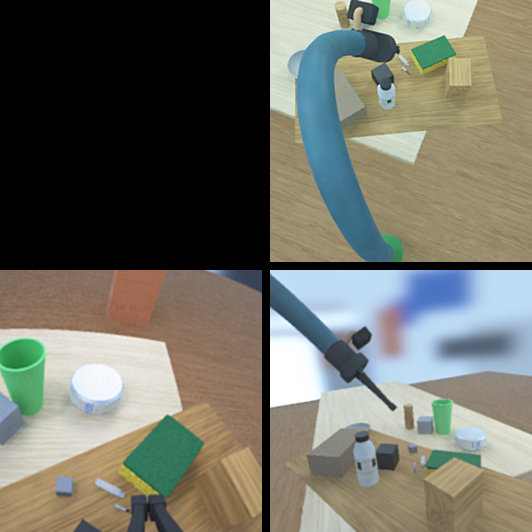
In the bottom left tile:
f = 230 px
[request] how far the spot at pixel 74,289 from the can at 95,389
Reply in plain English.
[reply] Close to 88.0 inches.
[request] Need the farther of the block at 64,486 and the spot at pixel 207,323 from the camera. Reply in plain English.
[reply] The spot at pixel 207,323 is further away.
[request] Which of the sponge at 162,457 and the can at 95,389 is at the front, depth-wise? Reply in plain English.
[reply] Going with the sponge.
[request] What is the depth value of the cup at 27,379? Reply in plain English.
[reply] Its depth is about 10.6 inches.
